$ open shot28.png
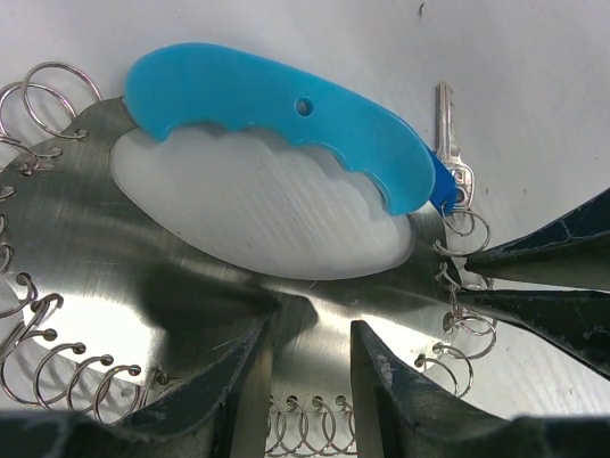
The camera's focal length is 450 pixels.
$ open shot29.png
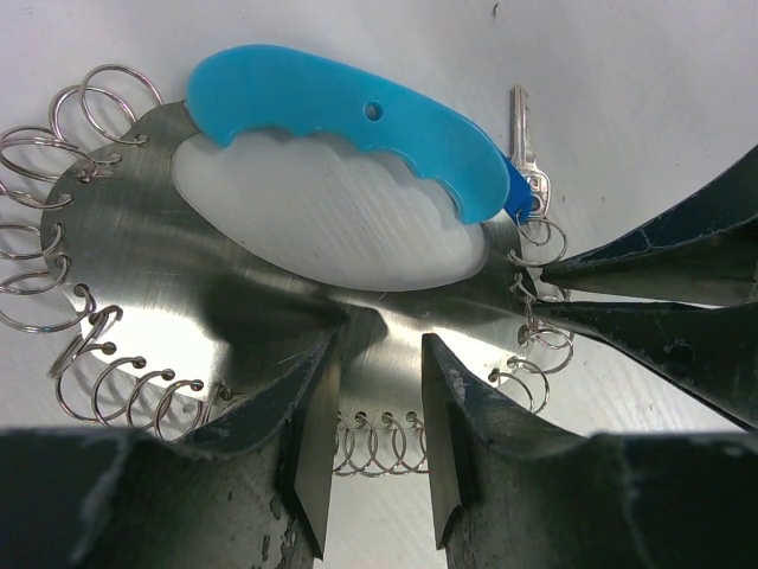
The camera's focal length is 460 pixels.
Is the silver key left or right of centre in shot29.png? right
